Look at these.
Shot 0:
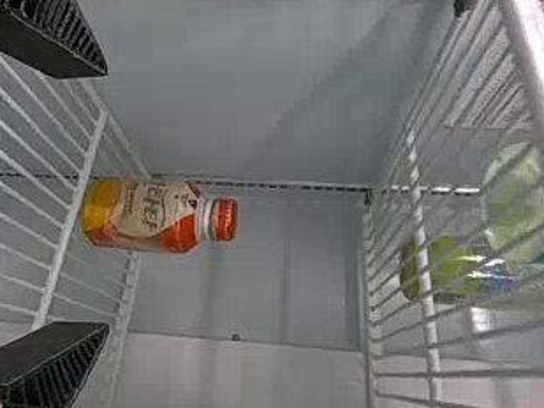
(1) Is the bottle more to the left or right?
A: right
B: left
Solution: B: left
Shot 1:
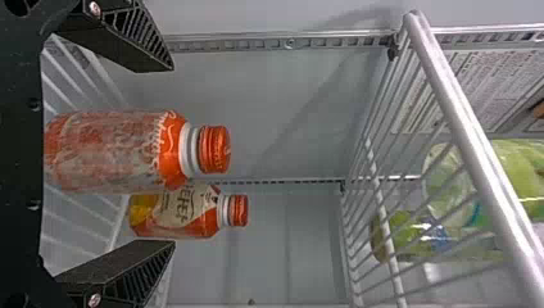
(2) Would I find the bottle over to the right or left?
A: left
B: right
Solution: A: left
